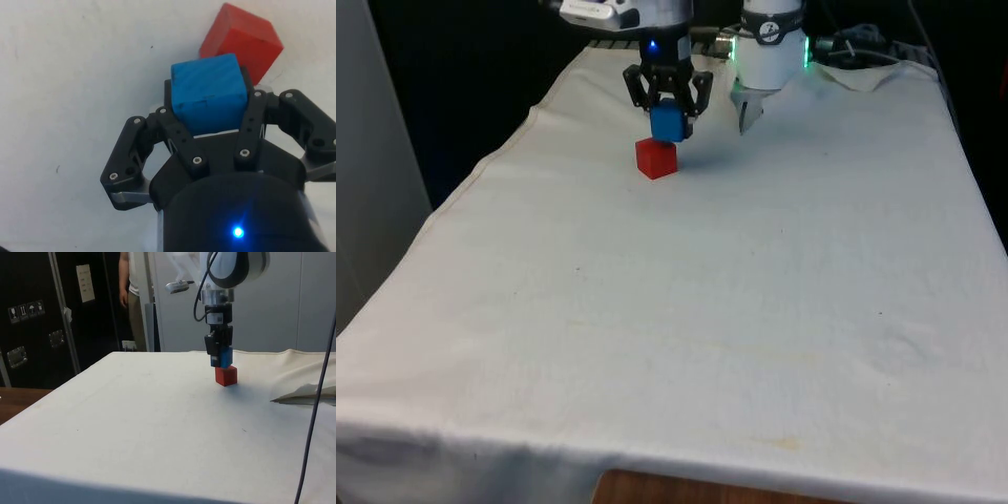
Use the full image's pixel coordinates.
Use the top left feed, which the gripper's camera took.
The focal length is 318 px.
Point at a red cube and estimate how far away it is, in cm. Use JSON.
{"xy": [242, 40], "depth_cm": 25.2}
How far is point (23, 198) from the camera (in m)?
0.48
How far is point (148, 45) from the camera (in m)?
0.31
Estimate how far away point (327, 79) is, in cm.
33.7
